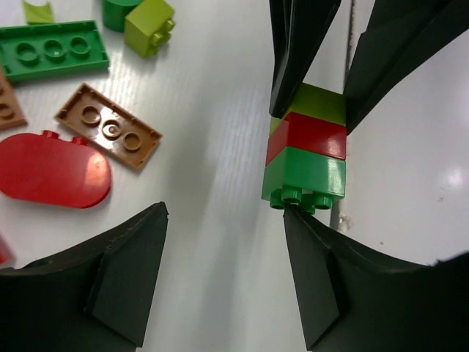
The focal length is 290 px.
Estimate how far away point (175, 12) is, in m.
0.24
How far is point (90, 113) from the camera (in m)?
0.20
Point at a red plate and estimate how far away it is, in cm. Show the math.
Location: (45, 169)
Opposite edges: (49, 203), (59, 139)
Span in the image = sqrt((59 - 49)**2 + (203 - 139)**2) = 65 px
Real span ~ 3.8 cm
Distance = focal length * real span / span in the image = 290 * 3.8 / 65 = 17.0 cm
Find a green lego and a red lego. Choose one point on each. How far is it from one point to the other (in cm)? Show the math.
Green lego: pixel (59, 49), depth ~ 19.7 cm
Red lego: pixel (303, 132), depth ~ 14.1 cm
Gap across the image ~ 16.9 cm
Depth gap = 19.7 - 14.1 = 5.6 cm
Distance = sqrt(gap across the image**2 + depth gap**2) = sqrt(16.9**2 + 5.6**2) = 17.8 cm
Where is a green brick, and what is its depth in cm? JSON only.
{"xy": [308, 179], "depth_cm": 13.4}
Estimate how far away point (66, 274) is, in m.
0.07
